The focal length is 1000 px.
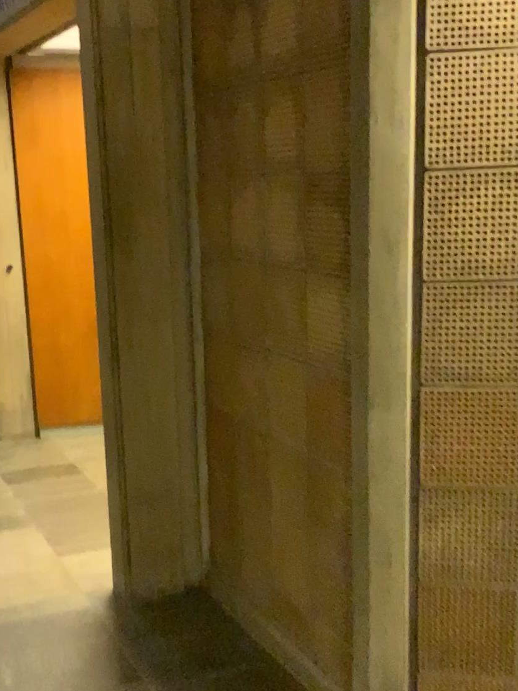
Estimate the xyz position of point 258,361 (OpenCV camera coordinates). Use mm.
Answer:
(-2, 50, 3025)

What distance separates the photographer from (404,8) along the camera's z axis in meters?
2.23

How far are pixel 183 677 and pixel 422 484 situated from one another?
106 cm

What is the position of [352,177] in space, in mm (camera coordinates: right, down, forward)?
(220, -393, 2394)

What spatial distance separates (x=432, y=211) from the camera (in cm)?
233

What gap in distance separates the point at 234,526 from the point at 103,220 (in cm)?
108

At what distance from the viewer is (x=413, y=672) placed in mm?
2514

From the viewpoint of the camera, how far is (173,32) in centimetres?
330

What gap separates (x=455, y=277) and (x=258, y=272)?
79cm

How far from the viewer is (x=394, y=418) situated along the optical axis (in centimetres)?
238

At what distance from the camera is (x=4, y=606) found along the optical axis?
350cm

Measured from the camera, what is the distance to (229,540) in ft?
10.9

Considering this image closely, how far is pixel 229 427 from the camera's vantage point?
3.25m

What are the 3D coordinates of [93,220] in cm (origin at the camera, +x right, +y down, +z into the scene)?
(-53, -40, 325)

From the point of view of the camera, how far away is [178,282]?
344 centimetres
